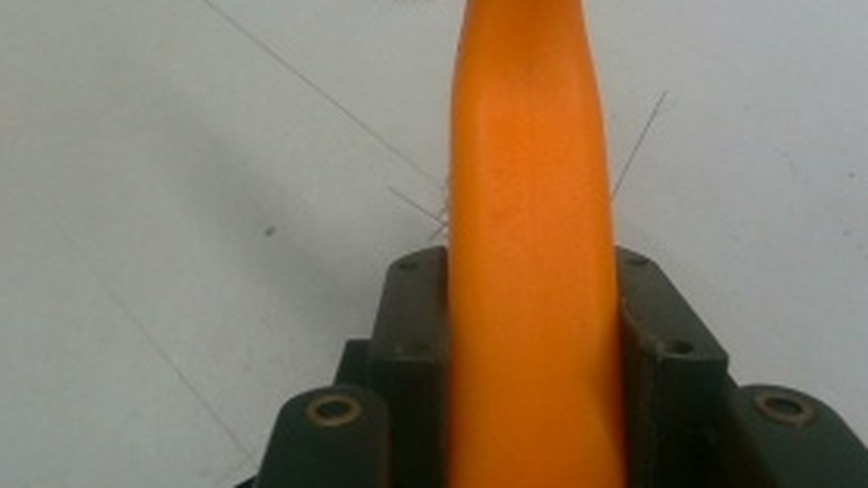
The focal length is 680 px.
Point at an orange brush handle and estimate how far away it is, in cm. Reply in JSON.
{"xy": [536, 458], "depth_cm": 7.9}
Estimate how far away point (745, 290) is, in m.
0.194
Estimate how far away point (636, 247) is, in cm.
20.1
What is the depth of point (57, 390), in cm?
17.8
